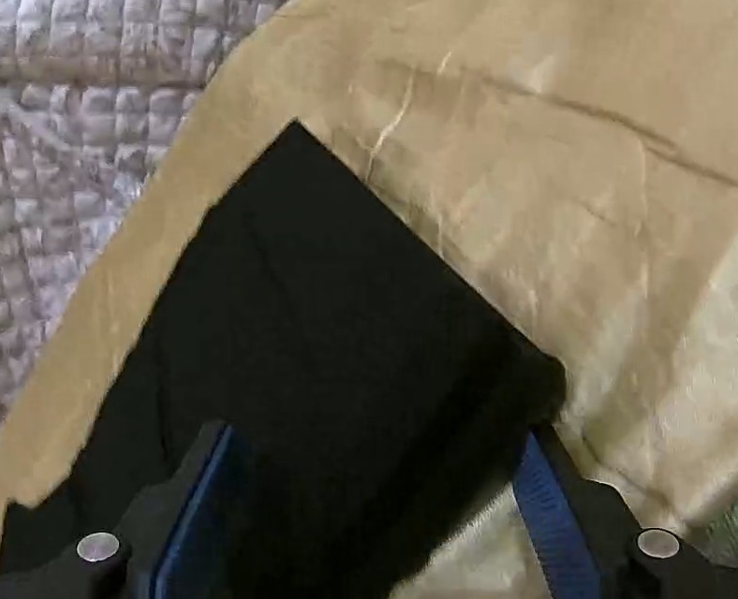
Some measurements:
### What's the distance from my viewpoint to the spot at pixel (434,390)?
About 11.1 cm from the camera.

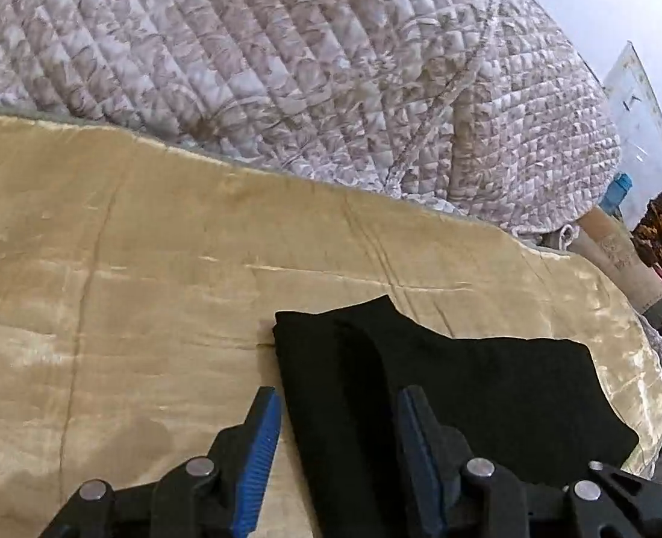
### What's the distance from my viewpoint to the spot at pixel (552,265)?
About 65.1 cm from the camera.

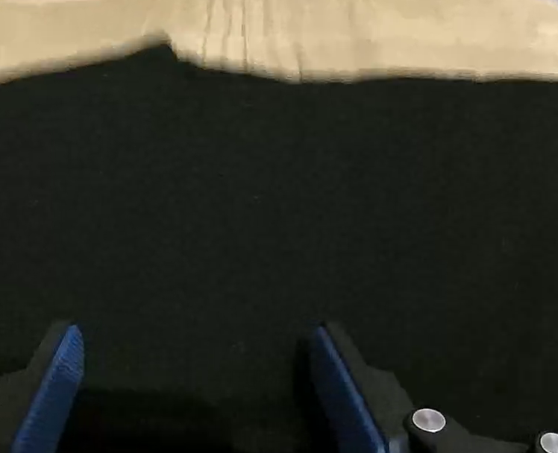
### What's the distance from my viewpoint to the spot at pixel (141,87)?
About 21.7 cm from the camera.

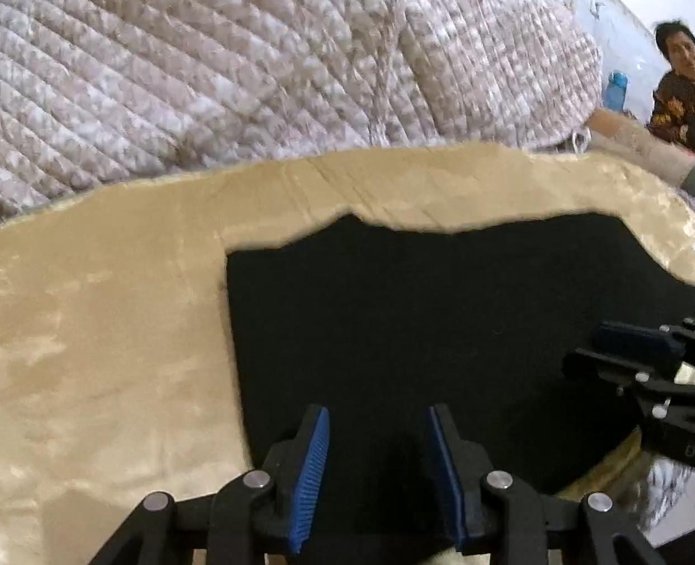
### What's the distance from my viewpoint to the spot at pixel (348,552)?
About 9.0 cm from the camera.

